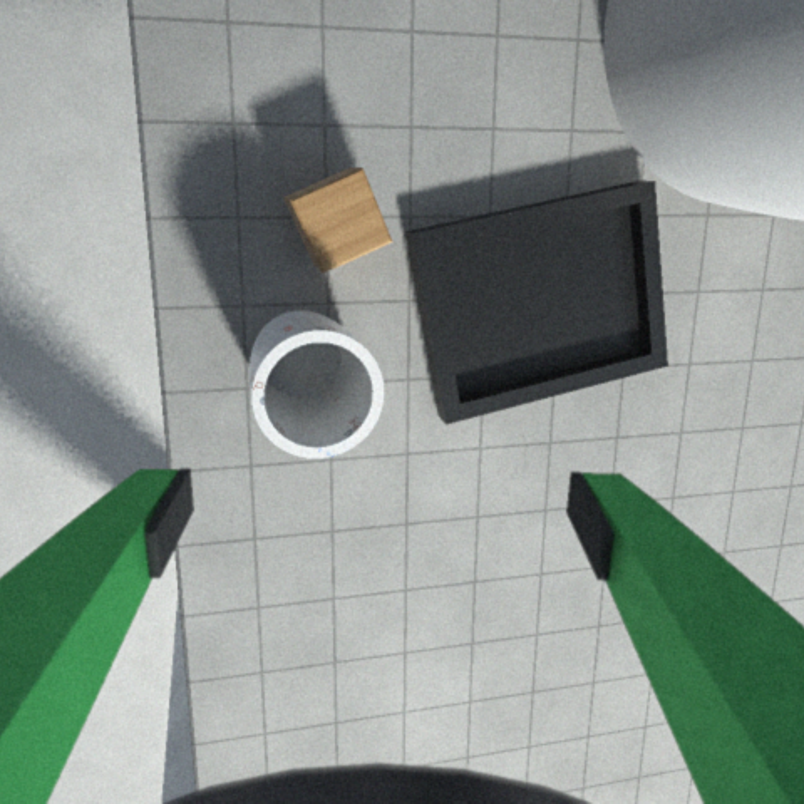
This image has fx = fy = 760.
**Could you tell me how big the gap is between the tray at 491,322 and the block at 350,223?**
0.5 in

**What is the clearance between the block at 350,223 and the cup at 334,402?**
0.6 in

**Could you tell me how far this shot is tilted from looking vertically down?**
22°

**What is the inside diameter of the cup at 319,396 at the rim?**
1.5 in

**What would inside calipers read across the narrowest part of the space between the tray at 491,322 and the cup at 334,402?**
1.2 in

